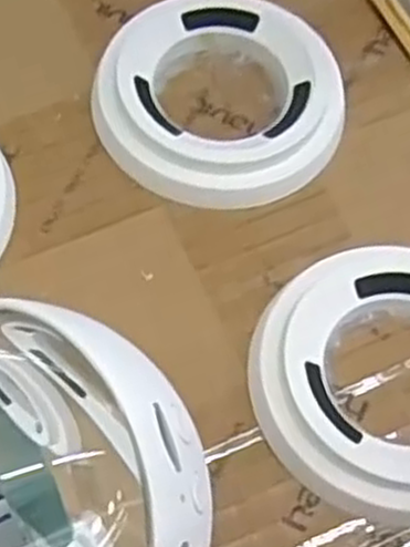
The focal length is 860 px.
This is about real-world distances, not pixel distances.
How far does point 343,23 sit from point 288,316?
0.109 m

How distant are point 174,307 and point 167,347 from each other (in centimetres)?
1.2

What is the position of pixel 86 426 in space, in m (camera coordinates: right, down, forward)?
(-0.021, 0.027, 0.148)

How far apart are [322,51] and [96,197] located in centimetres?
7.9

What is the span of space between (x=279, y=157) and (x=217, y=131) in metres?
0.024

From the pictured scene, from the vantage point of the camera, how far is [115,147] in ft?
0.817

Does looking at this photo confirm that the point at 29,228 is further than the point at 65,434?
Yes

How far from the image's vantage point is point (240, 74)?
268 mm

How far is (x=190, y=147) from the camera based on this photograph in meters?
0.242

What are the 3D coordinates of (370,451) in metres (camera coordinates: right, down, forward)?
(0.039, 0.042, 0.206)

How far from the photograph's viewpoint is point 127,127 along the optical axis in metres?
0.245

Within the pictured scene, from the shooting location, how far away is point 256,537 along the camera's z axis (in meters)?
0.203

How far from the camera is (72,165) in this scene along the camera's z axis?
0.249 meters

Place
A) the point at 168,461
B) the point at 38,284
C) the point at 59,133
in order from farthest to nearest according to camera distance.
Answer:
the point at 59,133 > the point at 38,284 > the point at 168,461

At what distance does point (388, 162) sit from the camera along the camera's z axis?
0.258 m

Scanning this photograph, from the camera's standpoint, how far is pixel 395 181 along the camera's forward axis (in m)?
0.255

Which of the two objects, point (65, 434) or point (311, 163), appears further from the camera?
point (311, 163)

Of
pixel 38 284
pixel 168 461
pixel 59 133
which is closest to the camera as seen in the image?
pixel 168 461

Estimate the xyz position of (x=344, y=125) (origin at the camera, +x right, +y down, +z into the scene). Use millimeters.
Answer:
(40, -42, 258)

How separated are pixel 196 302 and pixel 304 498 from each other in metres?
0.058

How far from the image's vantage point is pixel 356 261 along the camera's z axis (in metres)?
0.228

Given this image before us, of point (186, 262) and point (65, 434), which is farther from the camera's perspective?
point (186, 262)

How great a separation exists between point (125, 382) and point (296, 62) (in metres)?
0.145
